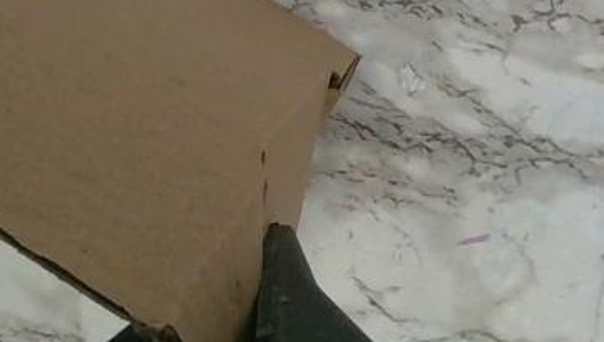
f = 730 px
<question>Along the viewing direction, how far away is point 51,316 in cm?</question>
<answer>As far as I can tell, point 51,316 is 30.6 cm from the camera.</answer>
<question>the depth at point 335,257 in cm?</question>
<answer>As far as I can tell, point 335,257 is 28.6 cm from the camera.</answer>
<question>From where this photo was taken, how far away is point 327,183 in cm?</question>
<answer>Relative to the camera, point 327,183 sits at a depth of 27.9 cm.</answer>
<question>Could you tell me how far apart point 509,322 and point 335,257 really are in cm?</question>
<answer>Measured in 3D, the distance from point 509,322 to point 335,257 is 7.2 cm.</answer>
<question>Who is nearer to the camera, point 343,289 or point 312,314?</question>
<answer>Comparing point 343,289 and point 312,314, the smaller distance from the camera belongs to point 312,314.</answer>
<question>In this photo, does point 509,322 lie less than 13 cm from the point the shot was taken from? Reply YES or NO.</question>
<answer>NO</answer>
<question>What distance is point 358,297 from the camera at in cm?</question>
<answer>Seen from the camera, point 358,297 lies at a depth of 28.9 cm.</answer>
